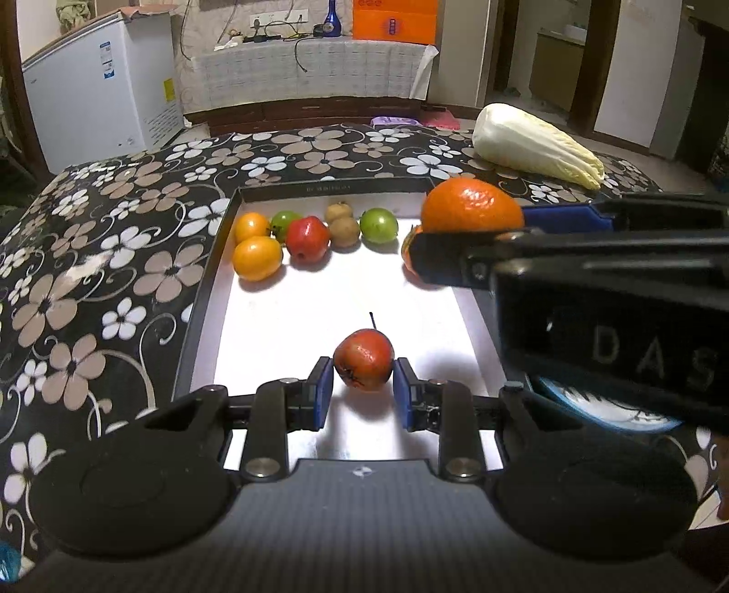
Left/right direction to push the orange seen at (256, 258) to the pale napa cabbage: right.
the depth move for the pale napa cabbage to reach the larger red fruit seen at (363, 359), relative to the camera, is closer
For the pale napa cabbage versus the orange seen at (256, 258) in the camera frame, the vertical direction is up.
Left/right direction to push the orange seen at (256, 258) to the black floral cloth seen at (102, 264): left.
